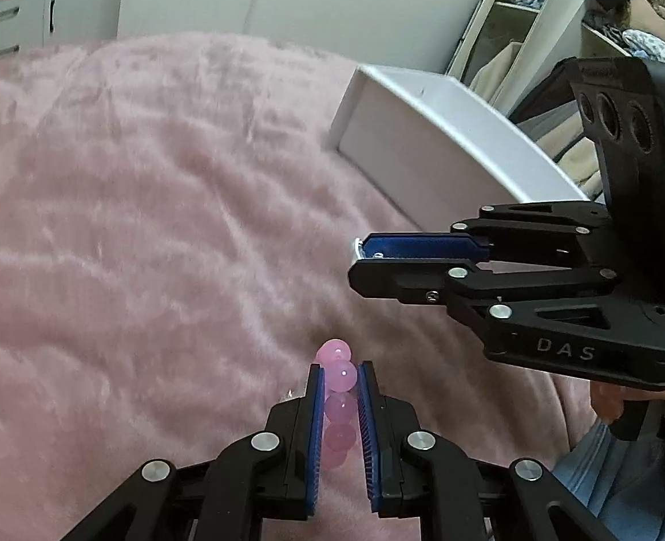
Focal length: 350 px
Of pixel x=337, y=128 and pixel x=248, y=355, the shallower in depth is pixel x=248, y=355.
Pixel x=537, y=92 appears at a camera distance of 141.4 centimeters.
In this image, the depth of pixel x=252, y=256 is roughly 24.4 centimeters.
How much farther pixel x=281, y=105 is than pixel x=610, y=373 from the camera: 27.3 centimeters.
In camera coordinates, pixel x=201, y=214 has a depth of 24.6 centimeters.
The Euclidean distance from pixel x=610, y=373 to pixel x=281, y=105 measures 37.3 centimeters.
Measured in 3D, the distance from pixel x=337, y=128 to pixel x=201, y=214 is 16.5 centimeters.
